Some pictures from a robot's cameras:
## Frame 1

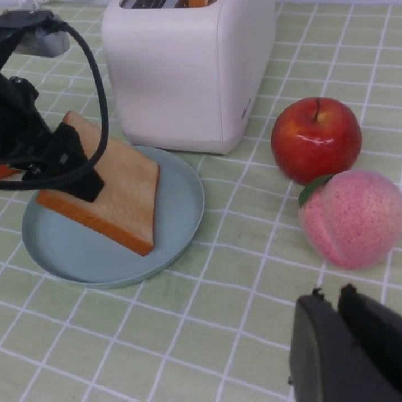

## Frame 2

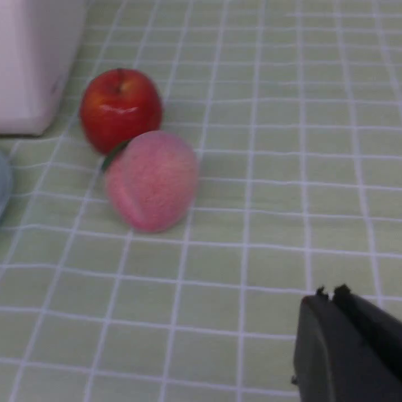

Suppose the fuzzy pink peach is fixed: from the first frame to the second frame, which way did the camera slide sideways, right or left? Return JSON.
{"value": "right"}
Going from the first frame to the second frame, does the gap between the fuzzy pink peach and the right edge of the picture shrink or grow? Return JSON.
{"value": "grow"}
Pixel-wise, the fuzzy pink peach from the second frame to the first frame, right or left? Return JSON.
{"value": "right"}
